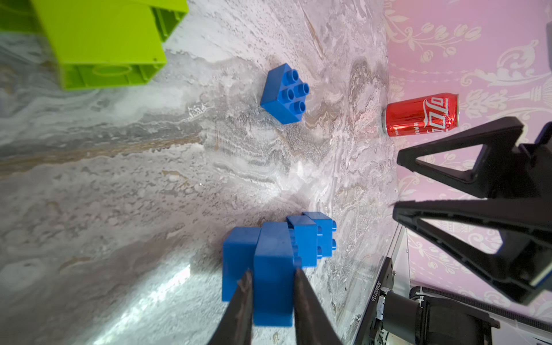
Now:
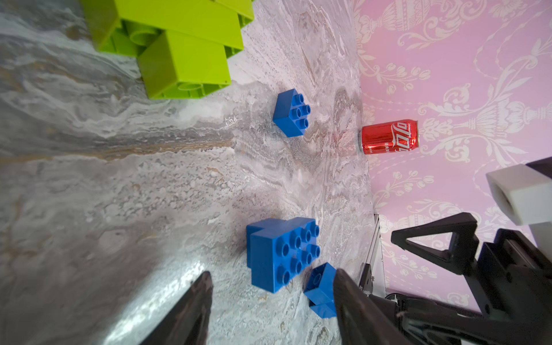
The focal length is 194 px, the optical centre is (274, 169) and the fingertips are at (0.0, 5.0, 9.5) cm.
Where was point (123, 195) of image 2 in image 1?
[31, 218]
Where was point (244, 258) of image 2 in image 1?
[220, 271]
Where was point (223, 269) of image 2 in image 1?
[192, 287]
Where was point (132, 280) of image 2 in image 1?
[55, 316]
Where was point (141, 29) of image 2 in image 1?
out of view
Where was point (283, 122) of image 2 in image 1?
[273, 107]
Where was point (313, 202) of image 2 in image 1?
[318, 198]
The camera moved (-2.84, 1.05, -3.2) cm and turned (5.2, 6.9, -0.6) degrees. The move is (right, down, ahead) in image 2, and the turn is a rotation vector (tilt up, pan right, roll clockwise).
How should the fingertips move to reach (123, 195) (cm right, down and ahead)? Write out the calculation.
Match in image 1: (31, 218)
Lens distortion: small
Without the rotation = (31, 218) rotated by (-5.2, -6.9, 0.6) degrees = (-51, 245)
Parallax in x = -51 − 123 = -174 px
Pixels from centre = -51 − 274 = -325 px
Depth = (focal length × move right − pixels from centre × move ahead) ÷ parallax = (194 × (-2.84) − (-325) × (-3.2)) ÷ (-174) = (-550.96 − 1040) ÷ (-174) = -1590.96 ÷ (-174) = 9.1 cm
Right of the camera = (x − centre x) × depth ÷ focal length = (123 − 274) × 9.1 ÷ 194 = -7.1 cm
Down from the camera = (y − centre y) × depth ÷ focal length = (195 − 169) × 9.1 ÷ 194 = 1.2 cm
From the fingertips = (right, down, depth) − fingertips = (-7.1, 1.2, 9.1) − (0.0, 5.0, 9.5) = (-7.1, -3.8, -0.4) cm
Between the fingers? no
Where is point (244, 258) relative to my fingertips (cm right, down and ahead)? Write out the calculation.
Match in image 1: (220, 271)
Lens distortion: small
Without the rotation = (220, 271) rotated by (-5.2, -6.9, 0.6) degrees = (189, 299)
Parallax in x = 189 − 244 = -55 px
Pixels from centre = 189 − 274 = -85 px
Depth = (focal length × move right − pixels from centre × move ahead) ÷ parallax = (194 × (-2.84) − (-85) × (-3.2)) ÷ (-55) = (-550.96 − 272) ÷ (-55) = -822.96 ÷ (-55) = 15.0 cm
Right of the camera ≈ -2.3 cm
Down from the camera ≈ 6.4 cm
From the fingertips = (right, down, depth) − fingertips = (-2.3, 6.4, 15.0) − (0.0, 5.0, 9.5) = (-2.3, 1.4, 5.5) cm
Between the fingers? no
